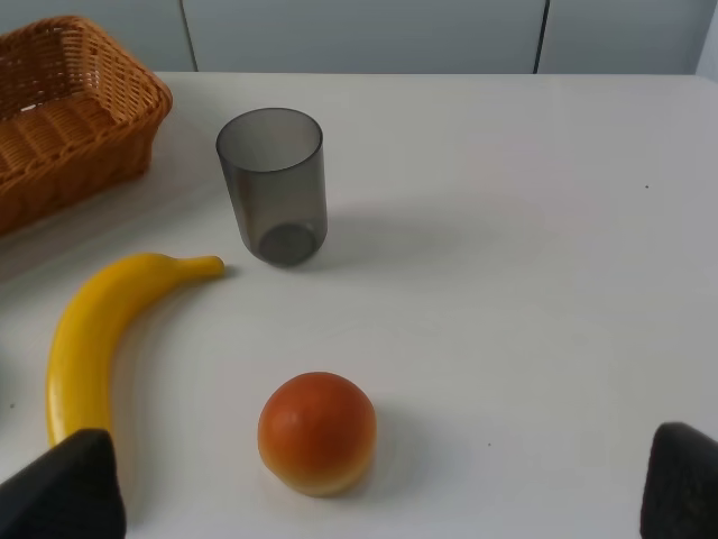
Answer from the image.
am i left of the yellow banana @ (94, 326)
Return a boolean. false
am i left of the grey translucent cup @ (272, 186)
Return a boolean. false
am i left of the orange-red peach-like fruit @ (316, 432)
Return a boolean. false
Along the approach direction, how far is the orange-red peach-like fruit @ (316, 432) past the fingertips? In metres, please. 0.190 metres or so.
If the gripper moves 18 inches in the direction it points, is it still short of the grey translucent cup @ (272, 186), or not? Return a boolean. false
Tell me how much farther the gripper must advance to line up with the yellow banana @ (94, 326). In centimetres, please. Looks like 26.8 centimetres.
